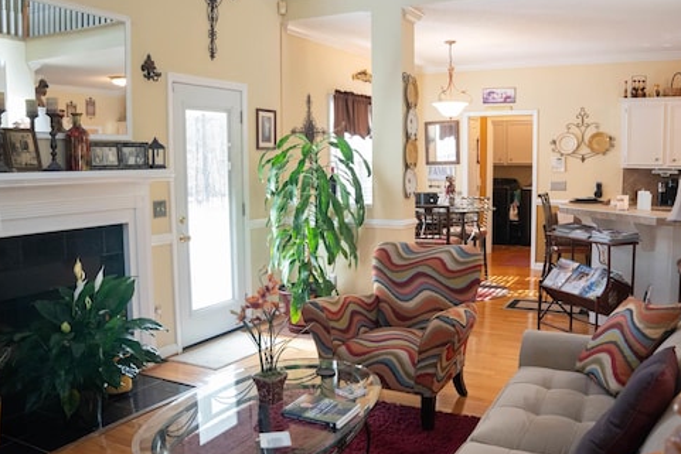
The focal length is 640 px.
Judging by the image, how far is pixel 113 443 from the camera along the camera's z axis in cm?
340

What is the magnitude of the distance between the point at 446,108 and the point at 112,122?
4246mm

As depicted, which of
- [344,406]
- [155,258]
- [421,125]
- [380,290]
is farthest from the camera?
[421,125]

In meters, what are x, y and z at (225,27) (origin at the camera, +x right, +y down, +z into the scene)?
(-0.95, -1.65, 5.31)

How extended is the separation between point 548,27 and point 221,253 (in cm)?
377

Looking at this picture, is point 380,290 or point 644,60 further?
point 644,60

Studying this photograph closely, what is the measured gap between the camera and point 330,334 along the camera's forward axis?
11.7ft

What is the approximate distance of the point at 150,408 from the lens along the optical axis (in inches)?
152

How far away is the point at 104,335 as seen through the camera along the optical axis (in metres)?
3.56

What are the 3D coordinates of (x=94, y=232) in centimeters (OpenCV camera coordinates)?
(-162, 4, 423)

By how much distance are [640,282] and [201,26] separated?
414cm

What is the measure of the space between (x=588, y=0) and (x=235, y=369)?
3961mm

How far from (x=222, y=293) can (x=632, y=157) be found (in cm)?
507

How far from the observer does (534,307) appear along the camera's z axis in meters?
6.17

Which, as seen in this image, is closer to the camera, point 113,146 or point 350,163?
point 113,146

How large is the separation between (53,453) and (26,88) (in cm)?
200

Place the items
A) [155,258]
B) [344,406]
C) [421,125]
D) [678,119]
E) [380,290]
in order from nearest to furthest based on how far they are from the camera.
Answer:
1. [344,406]
2. [380,290]
3. [155,258]
4. [678,119]
5. [421,125]

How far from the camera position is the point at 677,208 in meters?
3.72

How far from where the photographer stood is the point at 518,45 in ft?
23.4

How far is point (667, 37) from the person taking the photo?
6532 mm

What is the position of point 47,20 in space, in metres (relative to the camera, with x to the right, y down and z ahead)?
(-1.74, -1.23, 3.84)

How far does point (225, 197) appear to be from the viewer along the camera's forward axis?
17.8 ft
